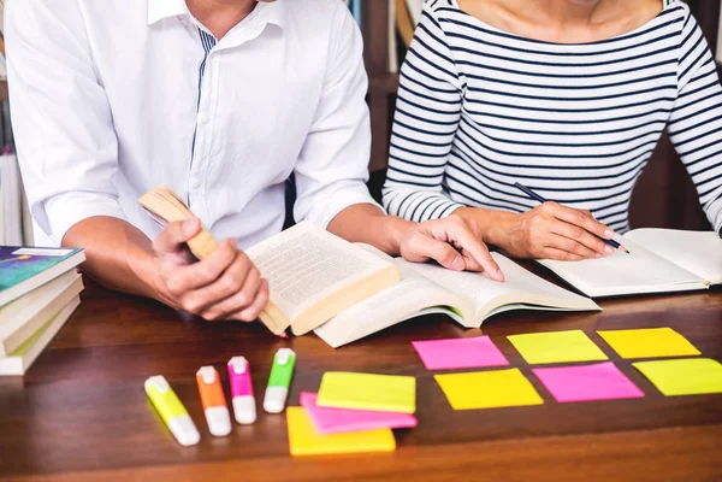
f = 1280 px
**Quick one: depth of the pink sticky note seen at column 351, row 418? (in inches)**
38.4 inches

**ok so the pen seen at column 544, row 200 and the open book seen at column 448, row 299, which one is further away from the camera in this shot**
the pen

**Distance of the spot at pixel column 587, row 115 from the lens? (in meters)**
1.568 meters

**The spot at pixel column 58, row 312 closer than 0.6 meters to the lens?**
nope

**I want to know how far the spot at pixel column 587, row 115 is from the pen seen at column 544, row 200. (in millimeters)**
202 millimeters

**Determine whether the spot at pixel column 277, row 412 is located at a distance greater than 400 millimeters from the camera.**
yep

